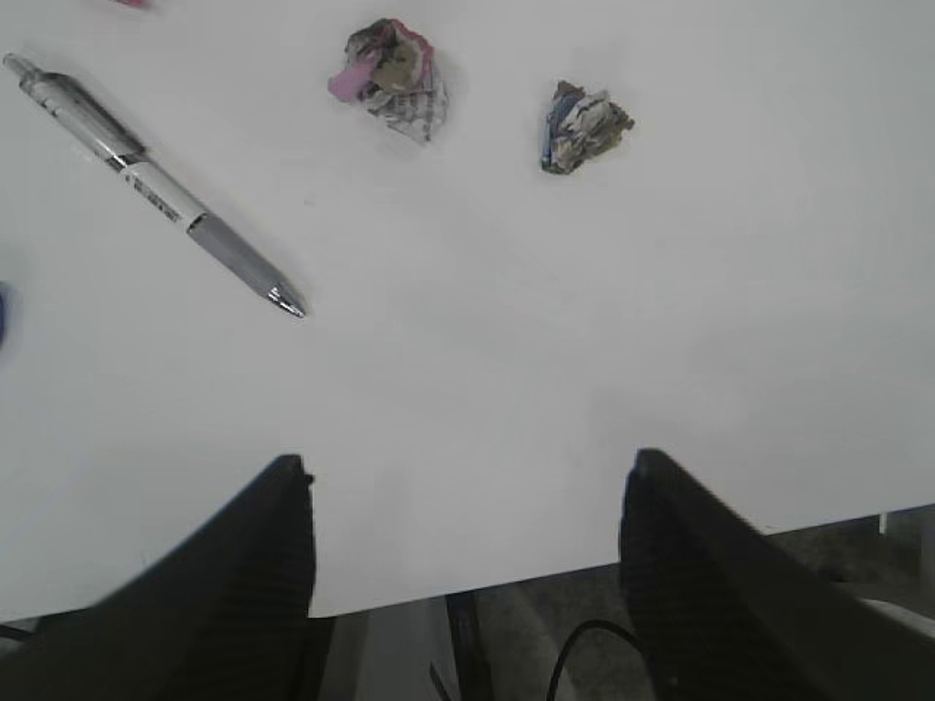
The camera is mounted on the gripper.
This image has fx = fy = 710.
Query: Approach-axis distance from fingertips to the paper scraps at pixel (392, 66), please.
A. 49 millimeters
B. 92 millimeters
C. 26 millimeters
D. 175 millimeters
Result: D. 175 millimeters
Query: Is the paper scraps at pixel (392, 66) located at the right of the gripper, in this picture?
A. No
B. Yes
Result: A. No
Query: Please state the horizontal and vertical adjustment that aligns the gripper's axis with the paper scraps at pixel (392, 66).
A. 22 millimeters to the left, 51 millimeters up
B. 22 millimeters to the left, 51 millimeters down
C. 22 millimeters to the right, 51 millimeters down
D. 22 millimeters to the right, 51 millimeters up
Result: A. 22 millimeters to the left, 51 millimeters up
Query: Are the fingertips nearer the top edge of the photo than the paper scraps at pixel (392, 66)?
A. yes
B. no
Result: B. no
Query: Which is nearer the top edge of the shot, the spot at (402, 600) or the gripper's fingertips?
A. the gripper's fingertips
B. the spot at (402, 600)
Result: A. the gripper's fingertips
